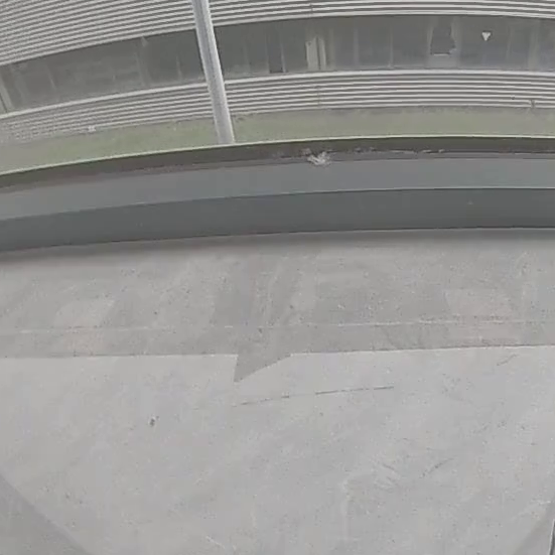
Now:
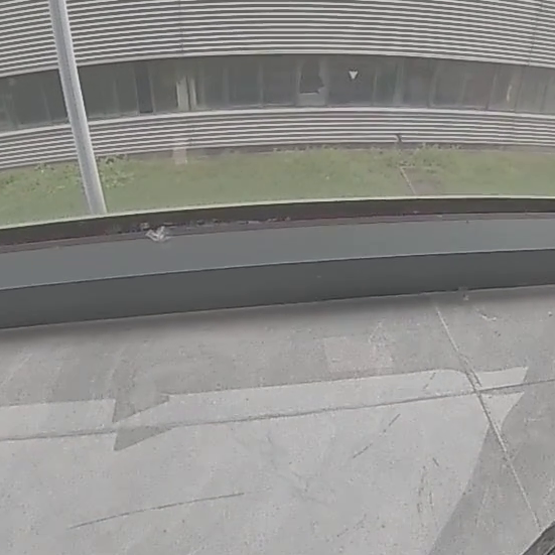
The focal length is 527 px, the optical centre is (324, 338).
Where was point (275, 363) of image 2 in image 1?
[426, 279]
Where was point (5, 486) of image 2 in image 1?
[173, 368]
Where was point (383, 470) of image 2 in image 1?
[524, 379]
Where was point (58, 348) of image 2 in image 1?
[224, 256]
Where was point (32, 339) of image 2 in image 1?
[199, 249]
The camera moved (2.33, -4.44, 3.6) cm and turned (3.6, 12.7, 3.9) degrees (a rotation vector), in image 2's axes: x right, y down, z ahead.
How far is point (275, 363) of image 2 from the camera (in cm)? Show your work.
Same point in image 1: (426, 279)
Lens distortion: small
With the camera's turn undone = (426, 279) rotated by (-3.6, -12.7, -3.9) degrees = (305, 310)
Shift in y = 310 - 363 = -53 px
Pixels from centre = 310 - 338 = -28 px
Depth = (focal length × move down - pixels from centre × move ahead) / shift = (527 × (-4.44) - (-28) × 3.6) / (-53) = (-2339.88 - (-100.8)) / (-53) = -2239.08 / (-53) = 42.2 cm
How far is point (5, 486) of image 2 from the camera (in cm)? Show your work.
Same point in image 1: (173, 368)
Lens distortion: too large to triangulate
Depth by eye ≈ 32.5 cm
